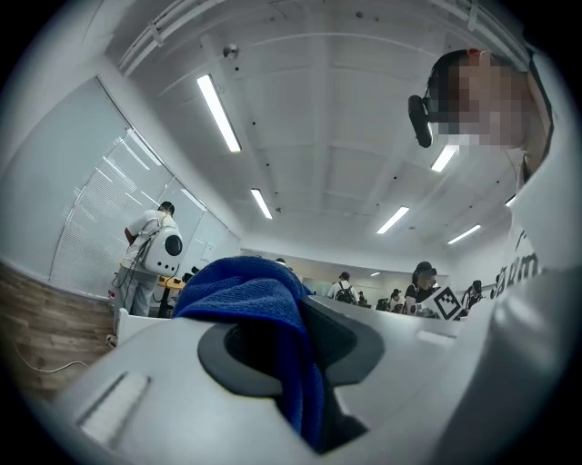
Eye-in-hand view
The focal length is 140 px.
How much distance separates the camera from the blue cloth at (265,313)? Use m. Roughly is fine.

Along the camera's viewing axis, the blue cloth at (265,313) is 0.07 metres out.

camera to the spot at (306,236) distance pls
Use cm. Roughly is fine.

The depth of the spot at (306,236) is 434 centimetres.

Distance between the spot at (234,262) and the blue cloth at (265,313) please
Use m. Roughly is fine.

The 3D distance between the spot at (234,262) and the blue cloth at (265,313) comes to 0.05 metres.

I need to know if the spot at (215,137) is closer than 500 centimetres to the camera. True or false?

True.

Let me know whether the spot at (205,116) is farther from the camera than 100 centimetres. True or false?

True.

